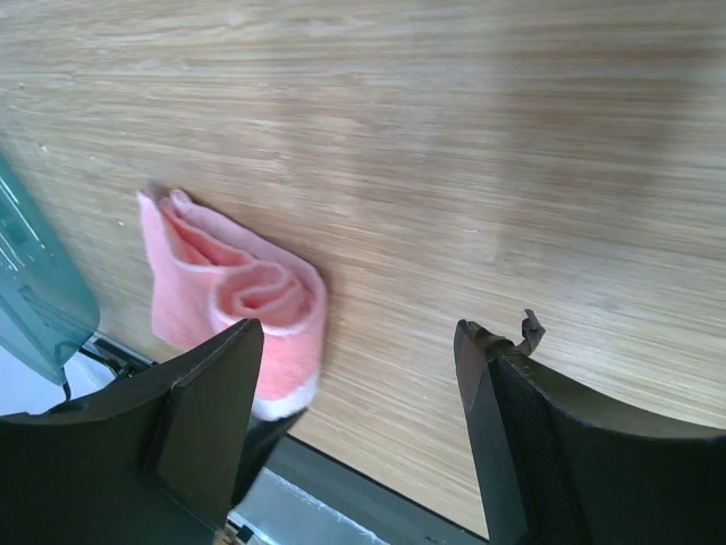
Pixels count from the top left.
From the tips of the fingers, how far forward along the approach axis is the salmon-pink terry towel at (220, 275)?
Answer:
roughly 2.6 in
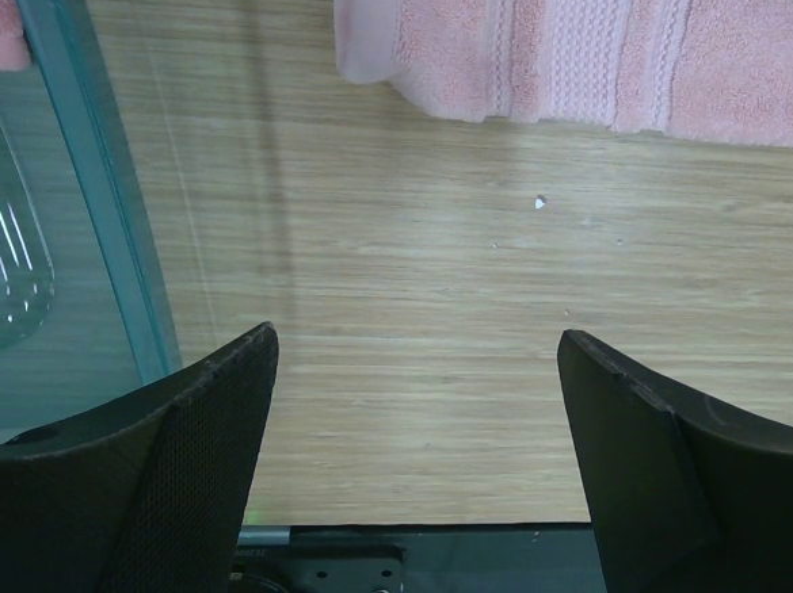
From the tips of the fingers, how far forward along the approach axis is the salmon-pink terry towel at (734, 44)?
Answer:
roughly 4.7 in
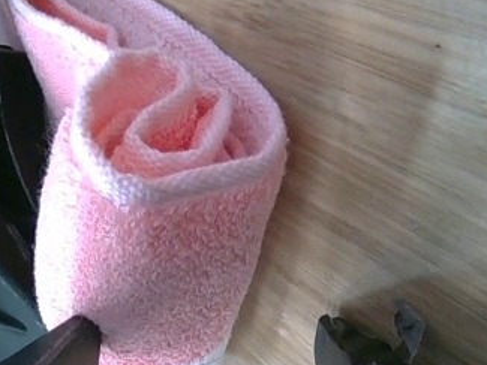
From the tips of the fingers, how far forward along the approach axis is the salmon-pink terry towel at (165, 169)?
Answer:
roughly 0.3 in
